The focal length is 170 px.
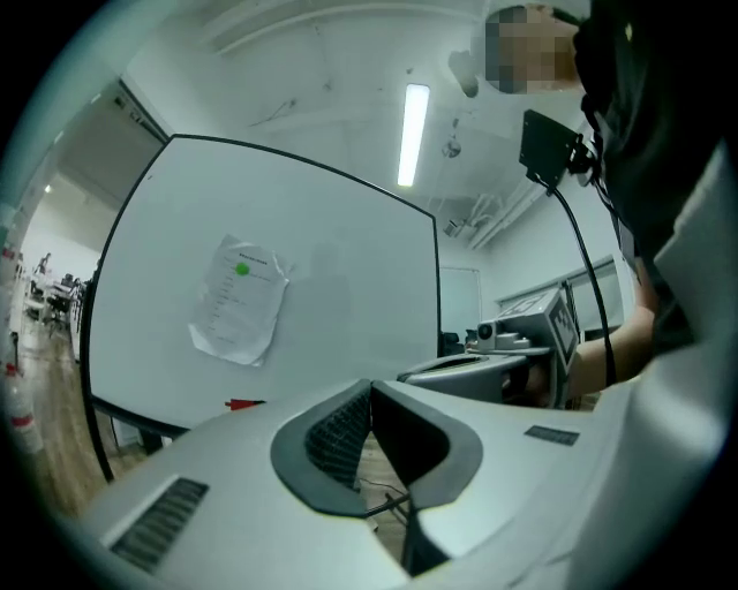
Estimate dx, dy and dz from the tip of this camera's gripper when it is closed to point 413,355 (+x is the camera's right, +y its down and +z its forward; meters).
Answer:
(0.153, 0.170, 0.483)

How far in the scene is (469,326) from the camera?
9.636ft

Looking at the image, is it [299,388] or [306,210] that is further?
[306,210]

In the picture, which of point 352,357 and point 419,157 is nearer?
point 352,357

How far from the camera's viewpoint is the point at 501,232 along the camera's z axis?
2819 mm

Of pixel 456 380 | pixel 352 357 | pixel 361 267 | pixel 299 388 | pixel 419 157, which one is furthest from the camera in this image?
pixel 419 157

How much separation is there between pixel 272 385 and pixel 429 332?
559mm

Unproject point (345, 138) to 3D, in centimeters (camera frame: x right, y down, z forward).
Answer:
(-33.0, -221.3, 199.5)

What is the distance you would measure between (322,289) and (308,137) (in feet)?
9.147

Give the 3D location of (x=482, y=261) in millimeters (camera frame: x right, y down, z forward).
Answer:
(2409, -684, 3267)

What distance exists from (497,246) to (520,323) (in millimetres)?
3809

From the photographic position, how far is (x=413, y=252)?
68.7 centimetres

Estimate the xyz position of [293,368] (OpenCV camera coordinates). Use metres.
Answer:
(-0.190, 0.191, 0.402)

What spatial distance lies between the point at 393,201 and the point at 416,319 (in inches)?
19.89

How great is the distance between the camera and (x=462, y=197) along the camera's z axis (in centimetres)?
273.2

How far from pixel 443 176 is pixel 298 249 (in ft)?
9.785

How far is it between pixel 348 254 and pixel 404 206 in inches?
15.10

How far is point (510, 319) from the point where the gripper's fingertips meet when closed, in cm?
16.2

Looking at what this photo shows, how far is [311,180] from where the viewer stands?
0.524 m

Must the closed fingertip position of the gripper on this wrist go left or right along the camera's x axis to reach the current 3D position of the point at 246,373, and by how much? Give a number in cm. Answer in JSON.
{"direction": "left", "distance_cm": 30.0}

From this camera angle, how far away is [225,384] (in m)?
0.315

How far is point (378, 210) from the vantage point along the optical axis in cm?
64.1

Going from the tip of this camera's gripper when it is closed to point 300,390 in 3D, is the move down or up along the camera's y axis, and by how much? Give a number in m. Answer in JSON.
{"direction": "down", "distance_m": 0.197}

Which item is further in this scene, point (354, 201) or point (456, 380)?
point (354, 201)

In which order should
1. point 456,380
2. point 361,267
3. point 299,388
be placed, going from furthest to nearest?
point 361,267, point 299,388, point 456,380

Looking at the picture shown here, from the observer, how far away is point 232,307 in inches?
14.12

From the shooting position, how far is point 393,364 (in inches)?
21.53
